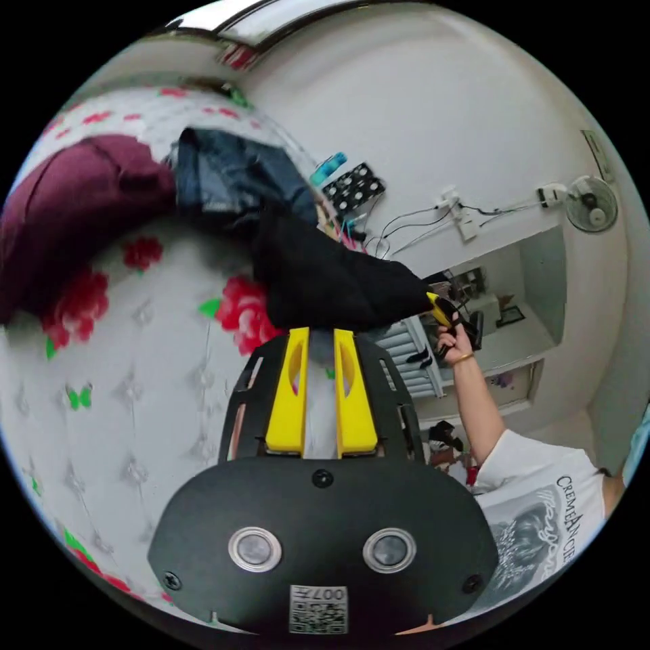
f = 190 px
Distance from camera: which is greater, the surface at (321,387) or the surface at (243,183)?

The surface at (321,387).

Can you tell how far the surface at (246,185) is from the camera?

27.4 centimetres.

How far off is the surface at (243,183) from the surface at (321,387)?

45.9 centimetres.

